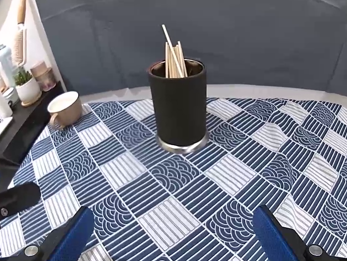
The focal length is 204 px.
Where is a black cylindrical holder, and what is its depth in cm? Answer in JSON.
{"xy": [178, 106], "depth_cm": 35.0}
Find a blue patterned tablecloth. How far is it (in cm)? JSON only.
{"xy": [237, 183], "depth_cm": 35.5}
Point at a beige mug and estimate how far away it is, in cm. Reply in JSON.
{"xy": [66, 108], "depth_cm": 48.3}
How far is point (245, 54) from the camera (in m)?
0.51
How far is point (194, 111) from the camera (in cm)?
36.6
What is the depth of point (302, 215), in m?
0.29
